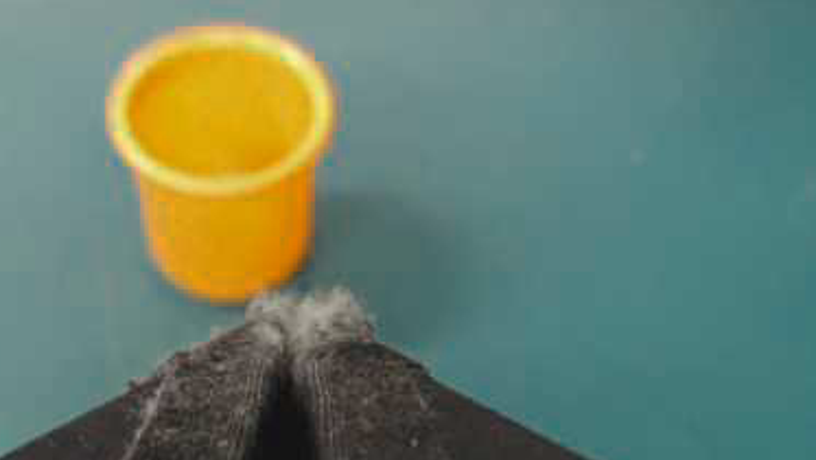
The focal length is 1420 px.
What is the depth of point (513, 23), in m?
0.477
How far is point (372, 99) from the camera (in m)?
0.457
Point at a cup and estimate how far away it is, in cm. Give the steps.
Location: (224, 150)
Endpoints: (191, 27), (281, 283)
Apparent size = √((281 - 191)² + (283 - 27)²) = 271 px
Physical size ≈ 7.6 cm
Depth = focal length · physical size / apparent size = 1420 · 7.6 / 271 = 39.8 cm
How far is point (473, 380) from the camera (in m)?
0.395
